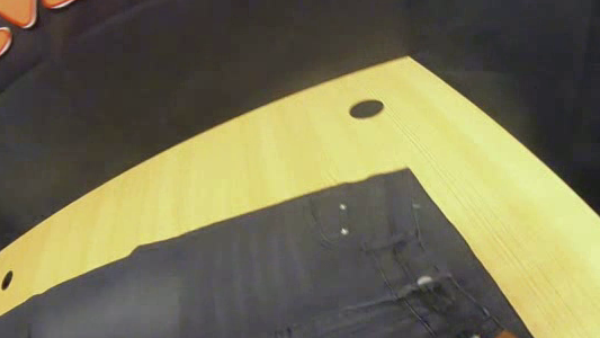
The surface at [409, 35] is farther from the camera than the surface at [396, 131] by 10 cm.
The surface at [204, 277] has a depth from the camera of 38 cm.
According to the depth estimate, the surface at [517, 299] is 25 cm from the camera.
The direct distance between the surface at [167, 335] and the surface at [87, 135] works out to 42 cm.
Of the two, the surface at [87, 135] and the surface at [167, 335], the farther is the surface at [87, 135].
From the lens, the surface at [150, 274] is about 41 cm away.
